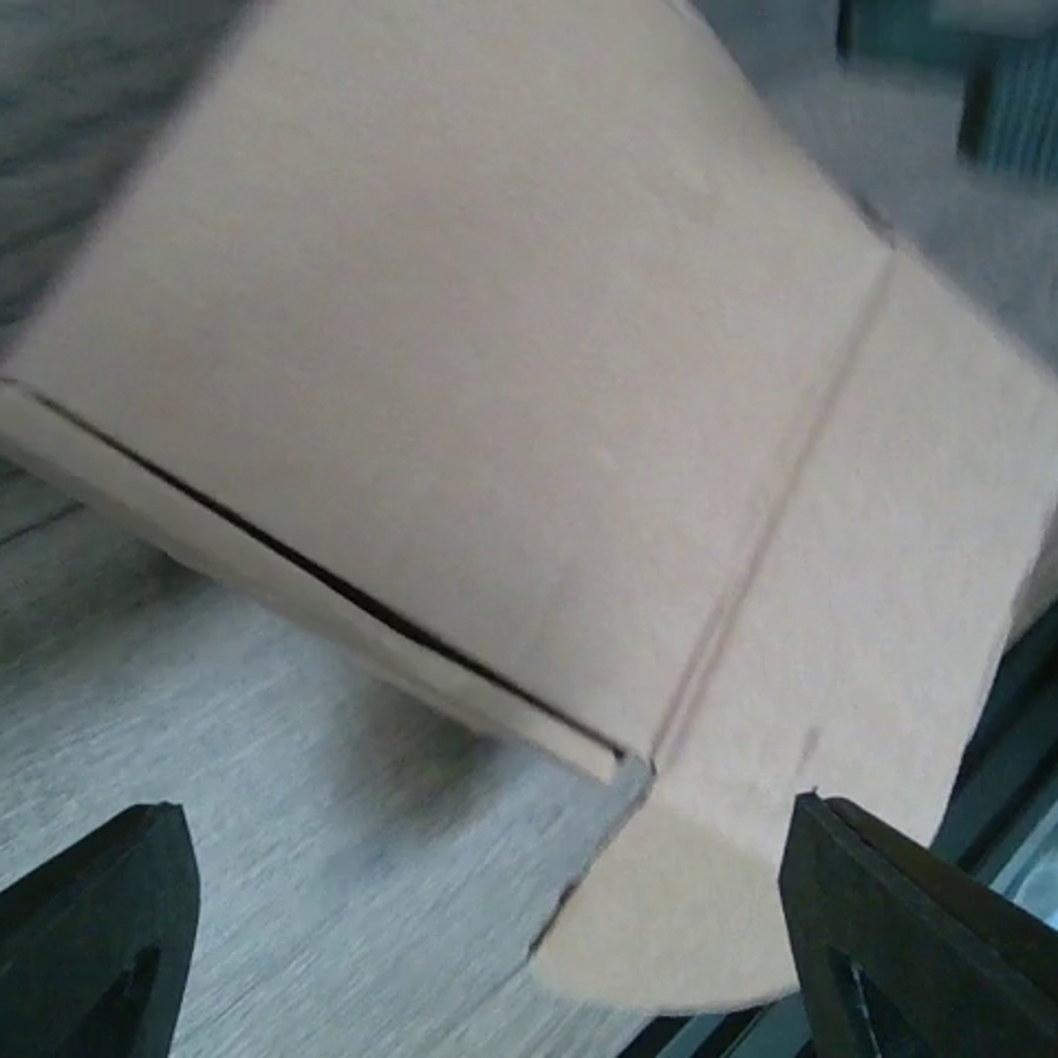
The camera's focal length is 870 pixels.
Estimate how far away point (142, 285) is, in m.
0.102
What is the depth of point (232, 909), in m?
0.167
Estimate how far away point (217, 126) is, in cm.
10.6
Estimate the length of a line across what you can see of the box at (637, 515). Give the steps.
Actual span ~ 16.4 cm
Edge pixels: (201, 88), (943, 815)
Span in pixels = sqrt((943 - 201)**2 + (815 - 88)**2) = 1039 px
